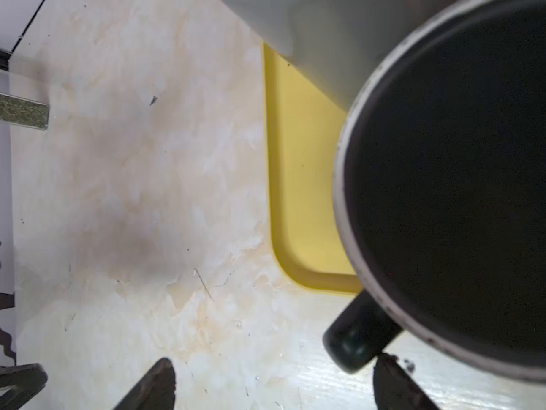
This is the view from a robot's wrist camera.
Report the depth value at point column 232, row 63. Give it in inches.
I'd estimate 9.6in.

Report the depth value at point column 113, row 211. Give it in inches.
I'd estimate 13.9in.

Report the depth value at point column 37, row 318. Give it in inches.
I'd estimate 19.9in.

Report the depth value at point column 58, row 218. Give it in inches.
I'd estimate 18.0in.

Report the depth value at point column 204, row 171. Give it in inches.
I'd estimate 10.2in.

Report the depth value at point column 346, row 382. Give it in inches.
I'd estimate 7.1in.

